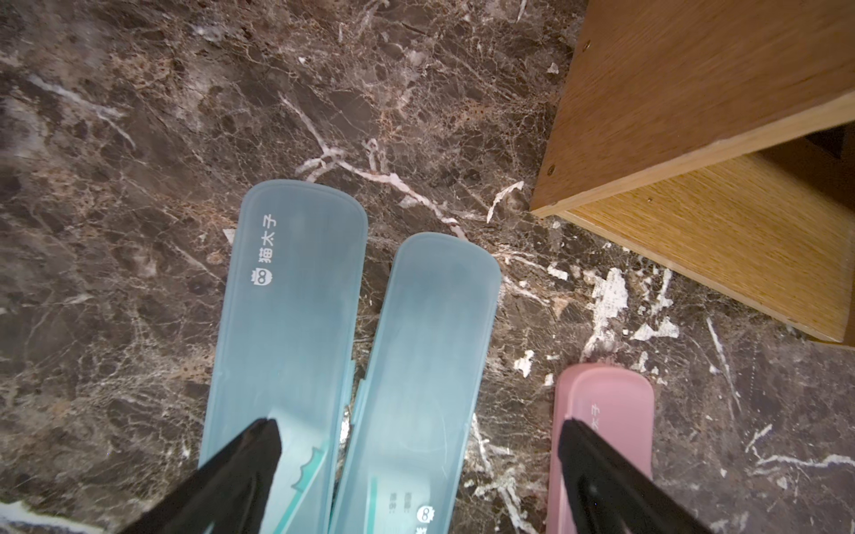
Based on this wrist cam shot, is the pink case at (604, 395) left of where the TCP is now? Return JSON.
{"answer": false}
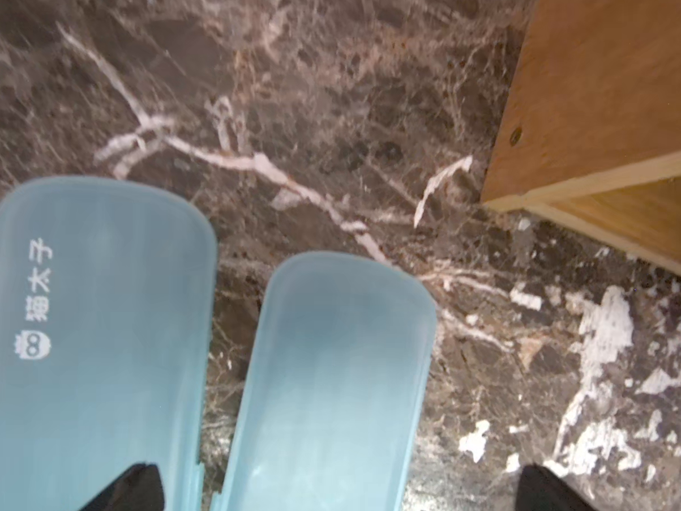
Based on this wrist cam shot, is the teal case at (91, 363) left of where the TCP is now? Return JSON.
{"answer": true}
